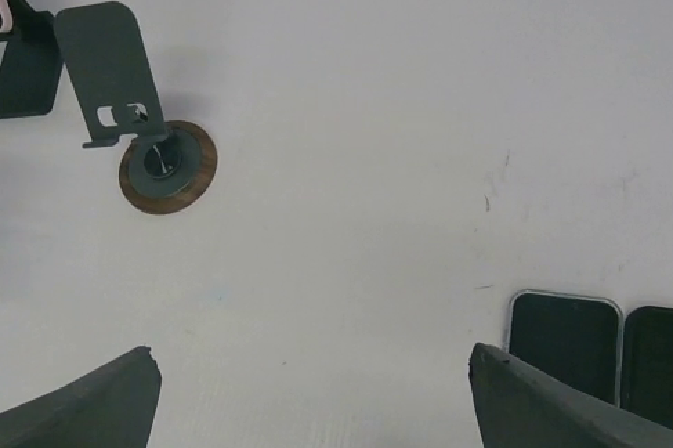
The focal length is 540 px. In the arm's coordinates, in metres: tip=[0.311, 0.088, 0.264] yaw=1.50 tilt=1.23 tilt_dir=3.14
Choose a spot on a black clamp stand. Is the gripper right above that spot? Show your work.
Black clamp stand: pixel (169, 163)
Where the gripper would land: (387, 436)
Offset right in the picture: about -0.180 m
Offset up in the picture: about 0.236 m
Picture right, in the arm's axes = (cos(yaw), sin(yaw)) = (cos(1.50), sin(1.50)) = (0.071, 0.997)
Picture up, in the arm's axes = (-sin(yaw), cos(yaw)) = (-0.997, 0.071)
Move = offset right * picture right + offset up * picture up = -0.180 * (0.071, 0.997) + 0.236 * (-0.997, 0.071) = (-0.248, -0.163) m
Target = tip + move = (0.311, 0.088) + (-0.248, -0.163) = (0.063, -0.075) m
Distance to move = sqrt((-0.248)^2 + (-0.163)^2) = 0.297 m
Lined up (within 0.02 m)? 0.297 >= 0.02, so no
